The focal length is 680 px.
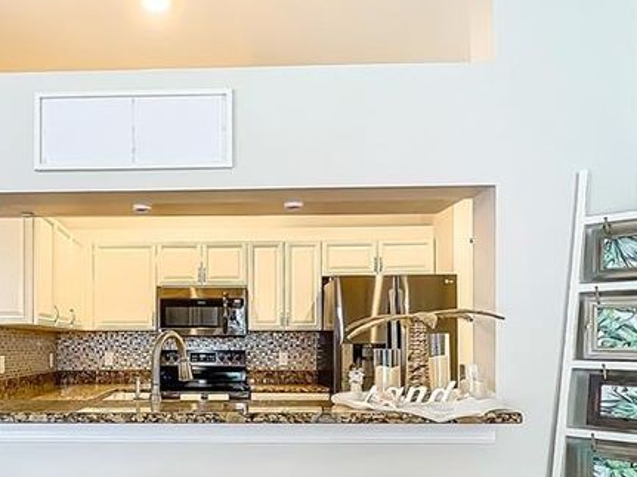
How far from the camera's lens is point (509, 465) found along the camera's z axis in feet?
7.36

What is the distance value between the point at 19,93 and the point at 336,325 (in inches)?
127

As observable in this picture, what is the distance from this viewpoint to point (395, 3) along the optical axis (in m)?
3.29

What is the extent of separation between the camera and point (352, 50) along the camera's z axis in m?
3.72

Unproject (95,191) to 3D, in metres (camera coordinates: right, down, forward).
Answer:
(-0.74, -0.16, 2.20)

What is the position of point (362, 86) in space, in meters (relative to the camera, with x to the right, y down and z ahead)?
(0.12, -0.47, 2.35)

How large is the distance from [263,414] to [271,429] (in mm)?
156

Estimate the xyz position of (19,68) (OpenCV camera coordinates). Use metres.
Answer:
(-1.58, -0.90, 3.56)

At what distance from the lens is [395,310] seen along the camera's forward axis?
472cm

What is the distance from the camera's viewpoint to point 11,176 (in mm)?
2146

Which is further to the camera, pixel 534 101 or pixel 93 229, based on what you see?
pixel 93 229

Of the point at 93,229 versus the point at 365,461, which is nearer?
the point at 365,461

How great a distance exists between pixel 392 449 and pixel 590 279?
2.61ft

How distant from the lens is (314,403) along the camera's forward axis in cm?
246

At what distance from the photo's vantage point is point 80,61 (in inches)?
138

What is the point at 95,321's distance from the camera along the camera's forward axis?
5123 mm

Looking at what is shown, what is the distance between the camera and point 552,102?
2.42 meters

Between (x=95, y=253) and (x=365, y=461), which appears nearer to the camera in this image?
(x=365, y=461)

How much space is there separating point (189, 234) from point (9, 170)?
3.17 metres

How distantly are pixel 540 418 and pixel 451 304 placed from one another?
2.51 m

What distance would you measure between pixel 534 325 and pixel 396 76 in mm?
904
